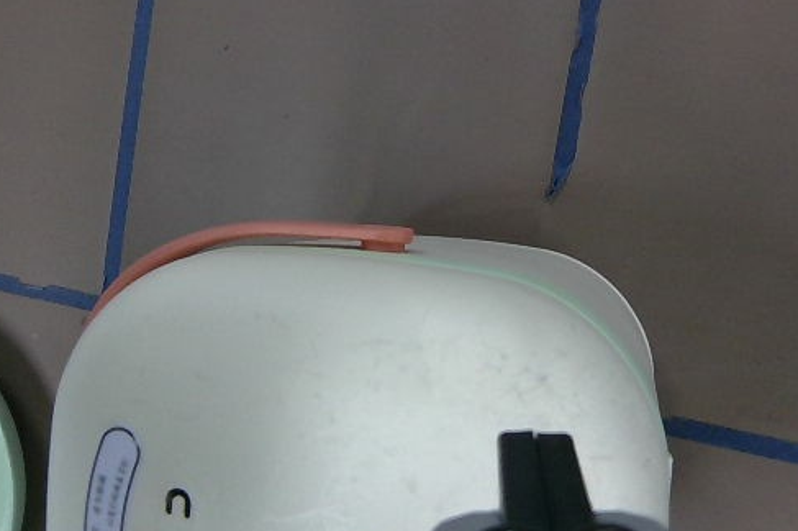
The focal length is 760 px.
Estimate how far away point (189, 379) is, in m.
0.213
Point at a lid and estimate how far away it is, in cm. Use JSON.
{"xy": [361, 418], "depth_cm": 20.2}
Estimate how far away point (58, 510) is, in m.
0.229
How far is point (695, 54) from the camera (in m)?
0.362
